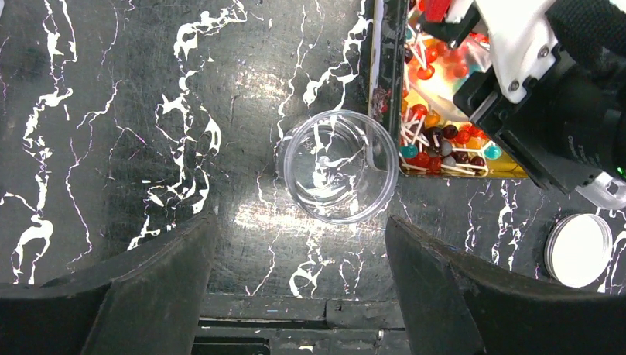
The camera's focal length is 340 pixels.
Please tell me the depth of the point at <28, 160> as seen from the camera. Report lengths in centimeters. The camera is 23.9 cm from the point at <28, 160>.
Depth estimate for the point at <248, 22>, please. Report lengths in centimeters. Roughly 26.6 cm from the viewpoint.
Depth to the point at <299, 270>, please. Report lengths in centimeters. I'd say 30.5 cm.
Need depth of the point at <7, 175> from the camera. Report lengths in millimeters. Roughly 237 mm.
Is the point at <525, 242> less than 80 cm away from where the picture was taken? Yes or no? Yes.
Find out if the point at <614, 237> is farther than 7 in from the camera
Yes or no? Yes.
